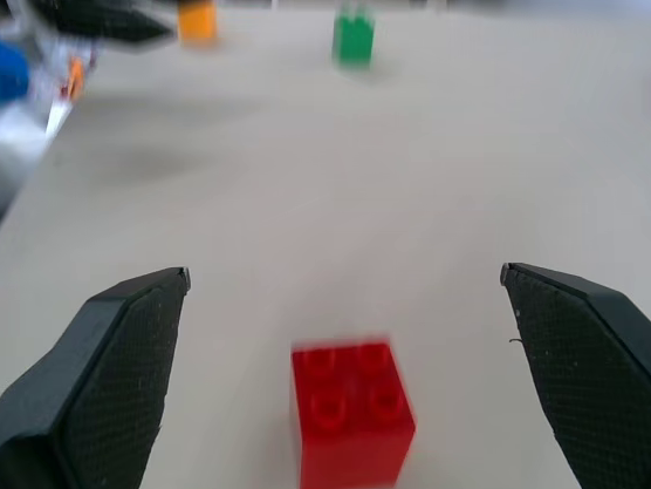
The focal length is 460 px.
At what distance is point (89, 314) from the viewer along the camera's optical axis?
0.072m

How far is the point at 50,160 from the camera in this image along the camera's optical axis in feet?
0.966

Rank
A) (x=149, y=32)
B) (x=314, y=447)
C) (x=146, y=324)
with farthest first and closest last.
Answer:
(x=149, y=32) > (x=314, y=447) > (x=146, y=324)

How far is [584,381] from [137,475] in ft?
0.239

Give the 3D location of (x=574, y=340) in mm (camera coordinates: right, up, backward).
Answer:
(42, -16, -76)

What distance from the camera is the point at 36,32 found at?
28.4 cm

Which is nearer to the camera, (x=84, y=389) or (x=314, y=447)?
(x=84, y=389)

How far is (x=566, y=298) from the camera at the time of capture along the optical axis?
0.080m

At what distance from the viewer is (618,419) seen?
0.065 metres

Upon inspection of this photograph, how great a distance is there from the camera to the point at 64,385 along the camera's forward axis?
2.31 inches

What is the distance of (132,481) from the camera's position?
72mm

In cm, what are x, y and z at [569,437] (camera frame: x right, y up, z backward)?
(4.1, -3.3, -7.7)

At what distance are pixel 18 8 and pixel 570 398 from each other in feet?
1.126

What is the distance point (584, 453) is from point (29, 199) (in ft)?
0.961

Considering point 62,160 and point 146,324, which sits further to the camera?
point 62,160

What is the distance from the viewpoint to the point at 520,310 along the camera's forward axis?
0.098 m

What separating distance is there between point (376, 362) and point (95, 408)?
0.093m

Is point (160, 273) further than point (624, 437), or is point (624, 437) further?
point (160, 273)

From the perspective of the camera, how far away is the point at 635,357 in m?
0.064

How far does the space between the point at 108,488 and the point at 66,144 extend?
0.993 ft

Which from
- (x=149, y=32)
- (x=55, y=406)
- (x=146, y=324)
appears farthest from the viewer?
(x=149, y=32)

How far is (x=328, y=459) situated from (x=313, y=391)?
0.019 m

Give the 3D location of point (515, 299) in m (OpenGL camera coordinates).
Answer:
(0.042, -0.012, -0.101)
